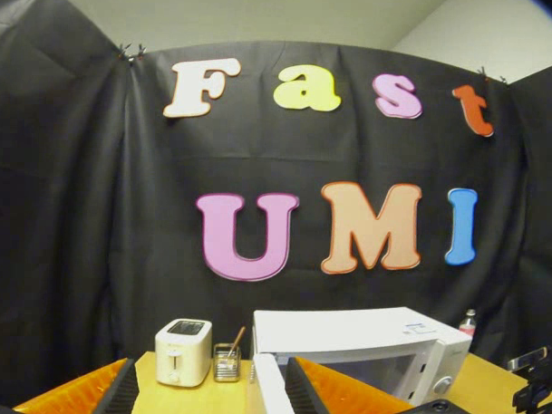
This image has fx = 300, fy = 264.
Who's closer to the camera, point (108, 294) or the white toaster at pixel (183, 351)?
The white toaster at pixel (183, 351) is in front.
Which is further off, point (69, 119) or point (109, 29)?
Probably point (109, 29).
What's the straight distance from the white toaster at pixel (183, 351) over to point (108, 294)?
Just about 39.4 cm.
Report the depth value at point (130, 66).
95.3 cm.
